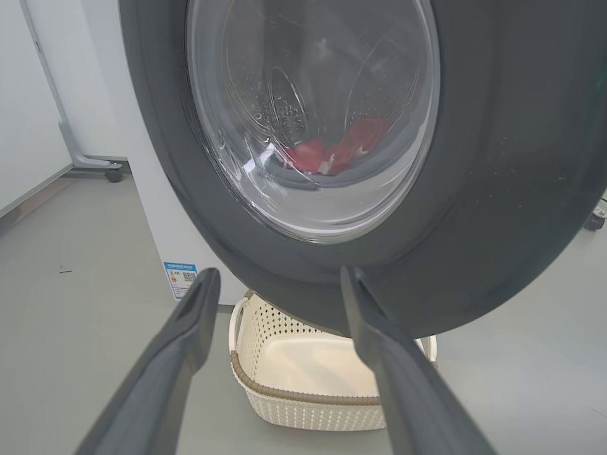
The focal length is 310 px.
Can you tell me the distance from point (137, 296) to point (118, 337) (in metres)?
0.101

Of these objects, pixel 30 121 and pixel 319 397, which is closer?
pixel 319 397

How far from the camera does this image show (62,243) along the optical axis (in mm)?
721

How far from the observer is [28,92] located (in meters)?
0.828

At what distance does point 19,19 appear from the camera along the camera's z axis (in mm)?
770

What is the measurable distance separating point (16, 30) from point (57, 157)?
368 millimetres

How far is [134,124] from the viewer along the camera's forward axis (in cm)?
42.4

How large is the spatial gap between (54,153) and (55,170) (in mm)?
58

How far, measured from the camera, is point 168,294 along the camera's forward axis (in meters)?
0.629

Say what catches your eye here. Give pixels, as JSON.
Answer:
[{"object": "clothes", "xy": [336, 155]}]

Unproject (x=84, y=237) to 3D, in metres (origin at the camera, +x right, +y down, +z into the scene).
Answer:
(-0.567, 0.024, 0.748)

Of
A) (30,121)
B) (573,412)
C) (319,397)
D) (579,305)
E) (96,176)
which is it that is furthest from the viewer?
(96,176)

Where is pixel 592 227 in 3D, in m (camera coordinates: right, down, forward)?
(0.832, 0.001, 0.929)

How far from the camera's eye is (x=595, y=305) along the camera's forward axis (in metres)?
0.695

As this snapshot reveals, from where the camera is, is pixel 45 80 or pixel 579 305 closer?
pixel 579 305

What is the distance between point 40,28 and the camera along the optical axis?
81.5 cm

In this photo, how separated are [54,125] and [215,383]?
3.279 ft

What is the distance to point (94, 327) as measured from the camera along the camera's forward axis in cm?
54.5
